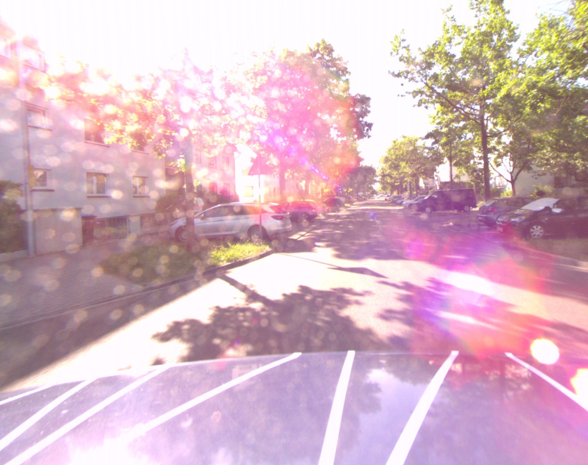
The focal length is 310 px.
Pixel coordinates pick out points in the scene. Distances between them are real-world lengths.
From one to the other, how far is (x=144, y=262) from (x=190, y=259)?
122cm

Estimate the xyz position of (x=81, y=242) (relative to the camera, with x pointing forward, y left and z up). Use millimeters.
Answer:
(11678, 6716, -225)

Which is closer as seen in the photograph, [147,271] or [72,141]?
[147,271]

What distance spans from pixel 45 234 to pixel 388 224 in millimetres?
14081

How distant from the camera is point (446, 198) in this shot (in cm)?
2276

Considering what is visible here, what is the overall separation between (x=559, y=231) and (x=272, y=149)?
17782 millimetres

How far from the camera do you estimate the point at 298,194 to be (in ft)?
164

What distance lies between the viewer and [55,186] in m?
16.3

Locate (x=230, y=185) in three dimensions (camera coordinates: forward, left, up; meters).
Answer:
(34.16, 6.35, 5.09)

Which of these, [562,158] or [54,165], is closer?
[562,158]

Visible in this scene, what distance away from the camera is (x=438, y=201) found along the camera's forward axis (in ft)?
75.4

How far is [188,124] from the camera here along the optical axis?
350 inches

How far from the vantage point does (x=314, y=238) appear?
43.6 feet

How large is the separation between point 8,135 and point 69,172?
112 inches

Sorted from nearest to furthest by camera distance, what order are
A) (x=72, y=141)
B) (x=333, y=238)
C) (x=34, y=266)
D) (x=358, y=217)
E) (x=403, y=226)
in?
1. (x=34, y=266)
2. (x=333, y=238)
3. (x=403, y=226)
4. (x=72, y=141)
5. (x=358, y=217)

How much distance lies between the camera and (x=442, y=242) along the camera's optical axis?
1031 centimetres

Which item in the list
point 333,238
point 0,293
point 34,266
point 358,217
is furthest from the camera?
point 358,217

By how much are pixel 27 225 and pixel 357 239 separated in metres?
9.61

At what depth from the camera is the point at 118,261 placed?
8.95 metres

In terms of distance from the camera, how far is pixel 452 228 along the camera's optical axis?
14.3 meters

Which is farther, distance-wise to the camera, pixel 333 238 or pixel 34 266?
pixel 333 238

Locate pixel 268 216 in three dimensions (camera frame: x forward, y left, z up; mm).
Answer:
(11705, 811, 608)

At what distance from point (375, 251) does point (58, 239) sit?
9540 millimetres
